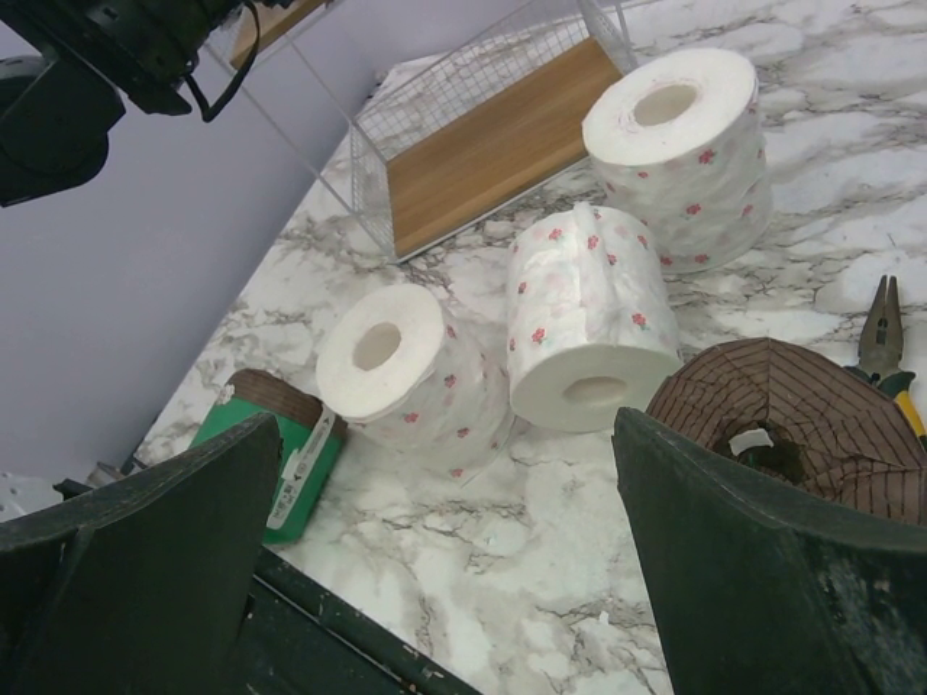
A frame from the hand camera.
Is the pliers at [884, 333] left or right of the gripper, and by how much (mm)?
253 mm to the right

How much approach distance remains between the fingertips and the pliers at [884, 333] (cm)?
13.8 cm

